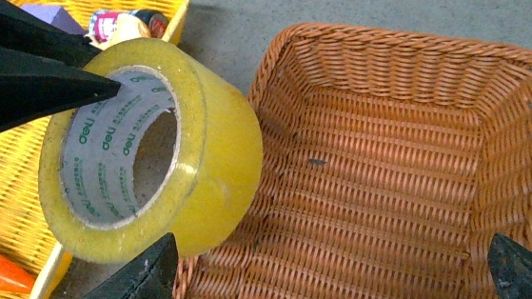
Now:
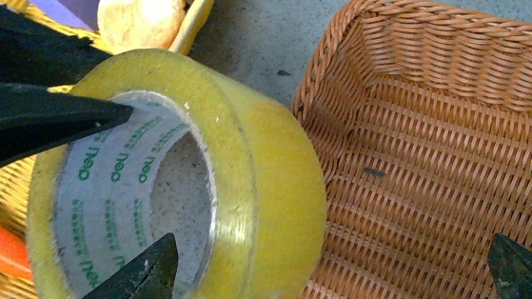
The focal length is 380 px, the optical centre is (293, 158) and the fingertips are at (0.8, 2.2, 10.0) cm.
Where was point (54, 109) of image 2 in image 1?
[70, 75]
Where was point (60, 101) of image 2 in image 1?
[73, 71]
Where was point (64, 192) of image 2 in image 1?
[68, 150]
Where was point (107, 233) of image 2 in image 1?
[100, 186]
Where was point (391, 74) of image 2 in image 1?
[324, 86]
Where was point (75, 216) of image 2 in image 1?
[76, 169]
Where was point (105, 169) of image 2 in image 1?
[98, 138]
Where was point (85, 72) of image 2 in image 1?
[86, 61]
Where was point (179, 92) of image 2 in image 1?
[154, 60]
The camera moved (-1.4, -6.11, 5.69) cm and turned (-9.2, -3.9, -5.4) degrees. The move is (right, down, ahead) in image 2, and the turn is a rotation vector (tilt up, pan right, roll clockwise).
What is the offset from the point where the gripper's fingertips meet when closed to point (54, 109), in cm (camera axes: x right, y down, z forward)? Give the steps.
Match in image 1: (70, 75)
Lens distortion: small
Corrected for the turn = (70, 75) rotated by (9.2, 3.9, 5.4) degrees = (104, -8)
Disparity in y = -8 - 109 = -117 px
Pixels from centre = -8 - 158 = -166 px
Depth = (focal length · move down - pixels from centre · move ahead) / disparity = (380 · (-6.11) - (-166) · 5.69) / (-117) = (-2321.8 - (-944.54)) / (-117) = -1377.26 / (-117) = 11.8 cm
Right of the camera = (x - centre x) · depth / focal length = (54 - 293) · 11.8 / 380 = -7.4 cm
Down from the camera = (y - centre y) · depth / focal length = (109 - 158) · 11.8 / 380 = -1.5 cm
Offset = (right, down, depth) - fingertips = (-7.4, -1.5, 11.8) - (0.8, 2.2, 10.0) = (-8.2, -3.7, 1.8) cm
Is that point where the fingertips would close? no
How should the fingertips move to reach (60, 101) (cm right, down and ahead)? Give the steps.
Match in image 1: (73, 71)
Lens distortion: small
Corrected for the turn = (73, 71) rotated by (9.2, 3.9, 5.4) degrees = (107, -12)
Disparity in y = -12 - 101 = -113 px
Pixels from centre = -12 - 158 = -170 px
Depth = (focal length · move down - pixels from centre · move ahead) / disparity = (380 · (-6.11) - (-170) · 5.69) / (-113) = (-2321.8 - (-967.3)) / (-113) = -1354.5 / (-113) = 12.0 cm
Right of the camera = (x - centre x) · depth / focal length = (60 - 293) · 12.0 / 380 = -7.4 cm
Down from the camera = (y - centre y) · depth / focal length = (101 - 158) · 12.0 / 380 = -1.8 cm
Offset = (right, down, depth) - fingertips = (-7.4, -1.8, 12.0) - (0.8, 2.2, 10.0) = (-8.2, -4.0, 2.0) cm
Is that point where the fingertips would close? no
